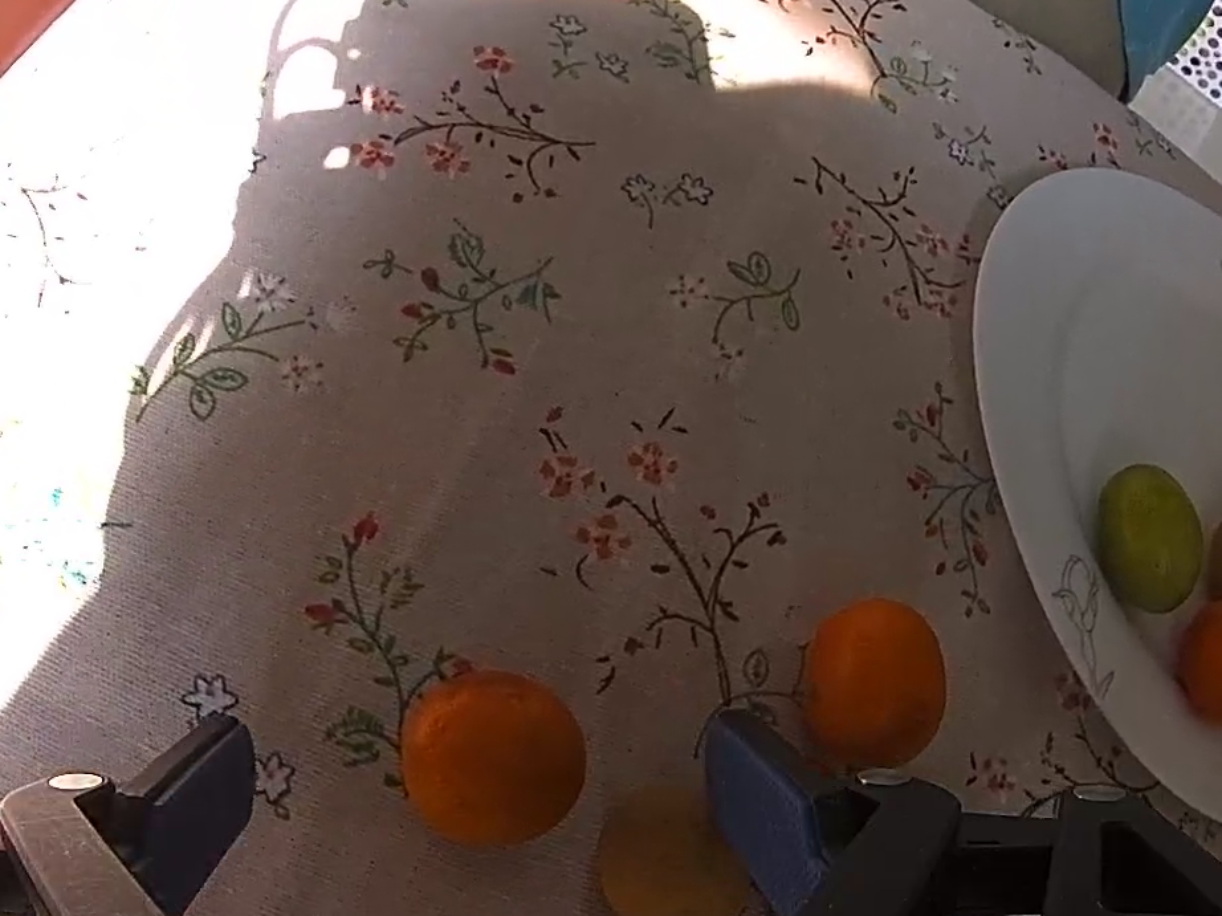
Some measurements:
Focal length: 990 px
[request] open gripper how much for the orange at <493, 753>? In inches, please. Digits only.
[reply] 1.2
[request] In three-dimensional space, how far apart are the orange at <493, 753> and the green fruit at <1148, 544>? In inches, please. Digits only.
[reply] 6.4
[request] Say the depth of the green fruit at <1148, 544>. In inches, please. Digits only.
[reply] 7.7
